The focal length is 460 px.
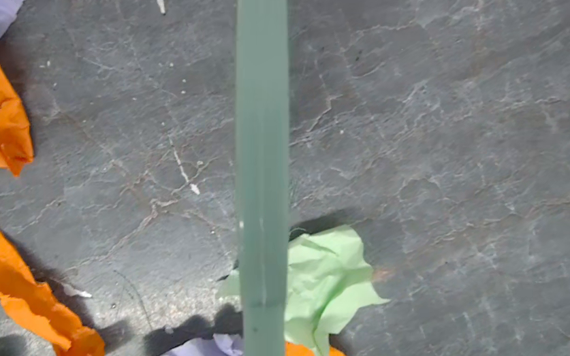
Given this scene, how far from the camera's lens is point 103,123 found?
22.8 centimetres

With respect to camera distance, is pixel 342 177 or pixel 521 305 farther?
pixel 521 305

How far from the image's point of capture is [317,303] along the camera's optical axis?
0.246 metres

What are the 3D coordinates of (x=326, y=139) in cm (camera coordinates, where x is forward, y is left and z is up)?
(24.2, -2.1, 1.9)

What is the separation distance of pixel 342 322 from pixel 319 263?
34 mm

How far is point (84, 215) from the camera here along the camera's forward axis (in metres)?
0.237

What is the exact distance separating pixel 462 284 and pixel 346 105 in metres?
0.119

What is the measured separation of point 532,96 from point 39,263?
27.6 centimetres

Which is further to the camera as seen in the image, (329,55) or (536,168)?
(536,168)

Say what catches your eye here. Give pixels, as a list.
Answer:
- mint-green brush (261,90)

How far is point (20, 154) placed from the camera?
221 millimetres

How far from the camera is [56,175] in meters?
0.231

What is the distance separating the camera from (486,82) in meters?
0.245

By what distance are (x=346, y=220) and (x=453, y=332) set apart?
9.2 cm

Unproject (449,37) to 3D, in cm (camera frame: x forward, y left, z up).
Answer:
(23.8, -8.4, 6.8)

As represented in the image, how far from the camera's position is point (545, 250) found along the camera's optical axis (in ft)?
0.887

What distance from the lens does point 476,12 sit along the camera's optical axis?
0.775ft

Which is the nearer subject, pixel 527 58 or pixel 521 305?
pixel 527 58
